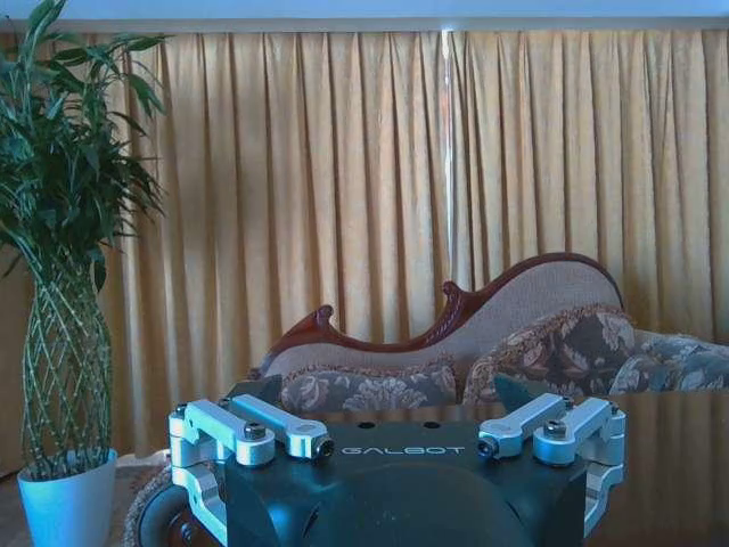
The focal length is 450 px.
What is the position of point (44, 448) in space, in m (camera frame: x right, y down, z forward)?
(-1.248, 0.656, 1.730)

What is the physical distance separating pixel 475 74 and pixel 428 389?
1.830m

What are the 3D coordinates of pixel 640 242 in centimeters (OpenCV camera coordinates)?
(162.4, -22.1, 263.5)

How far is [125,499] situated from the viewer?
205.4 centimetres

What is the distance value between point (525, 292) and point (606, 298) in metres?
0.360

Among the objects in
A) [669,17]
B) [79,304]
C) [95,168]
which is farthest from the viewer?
[669,17]

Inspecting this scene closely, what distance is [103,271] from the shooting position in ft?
6.418

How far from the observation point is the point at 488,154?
256.4cm

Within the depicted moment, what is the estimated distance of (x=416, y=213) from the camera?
2.503 meters

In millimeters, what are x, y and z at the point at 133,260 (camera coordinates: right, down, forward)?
(-1248, -103, 2399)

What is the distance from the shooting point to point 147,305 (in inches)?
95.25

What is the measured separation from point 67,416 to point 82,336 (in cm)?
32.5

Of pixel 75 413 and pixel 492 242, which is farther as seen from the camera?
pixel 492 242

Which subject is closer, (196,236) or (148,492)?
(148,492)

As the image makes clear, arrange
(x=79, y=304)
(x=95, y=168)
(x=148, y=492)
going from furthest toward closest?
(x=79, y=304), (x=95, y=168), (x=148, y=492)

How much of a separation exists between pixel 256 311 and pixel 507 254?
1.471 metres

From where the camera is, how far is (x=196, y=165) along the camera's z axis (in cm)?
242.1

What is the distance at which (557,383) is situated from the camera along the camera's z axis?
1.708 metres

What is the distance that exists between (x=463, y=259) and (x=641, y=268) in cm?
108.7

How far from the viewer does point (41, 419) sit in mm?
1694

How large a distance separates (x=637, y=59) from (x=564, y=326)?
1900 mm

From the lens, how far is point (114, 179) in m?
1.721

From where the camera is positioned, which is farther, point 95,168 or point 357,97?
point 357,97
